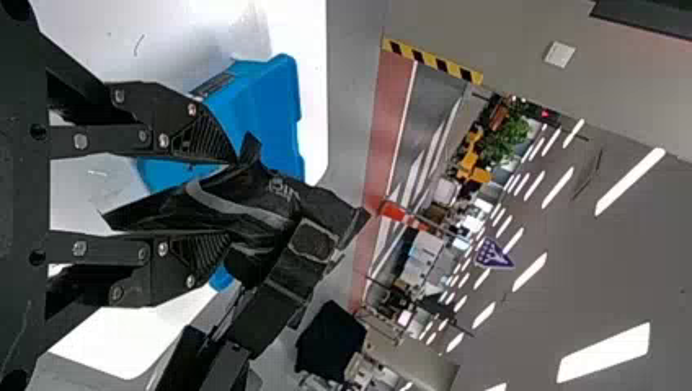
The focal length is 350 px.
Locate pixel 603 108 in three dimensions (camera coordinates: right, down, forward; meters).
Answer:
(1.557, -0.523, 2.123)

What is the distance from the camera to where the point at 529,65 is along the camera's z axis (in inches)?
86.44

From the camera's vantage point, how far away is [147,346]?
596mm

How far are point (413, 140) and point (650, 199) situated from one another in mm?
2767

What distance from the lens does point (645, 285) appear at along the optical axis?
2923 millimetres

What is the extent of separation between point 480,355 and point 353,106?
4.78 meters

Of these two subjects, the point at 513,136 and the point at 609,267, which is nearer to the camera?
the point at 609,267

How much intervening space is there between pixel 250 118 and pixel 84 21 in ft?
0.83

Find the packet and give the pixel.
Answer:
(245, 209)

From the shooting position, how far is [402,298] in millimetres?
8691

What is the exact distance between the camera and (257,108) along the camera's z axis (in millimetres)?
525

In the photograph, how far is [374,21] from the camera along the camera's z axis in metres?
2.49

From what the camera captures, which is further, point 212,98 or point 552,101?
point 552,101

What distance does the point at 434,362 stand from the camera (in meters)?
6.97

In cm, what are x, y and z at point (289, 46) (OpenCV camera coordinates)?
(-8.9, -23.3, 55.3)

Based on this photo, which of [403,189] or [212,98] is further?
[403,189]

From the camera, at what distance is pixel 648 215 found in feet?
11.21

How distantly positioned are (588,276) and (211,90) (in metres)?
4.58
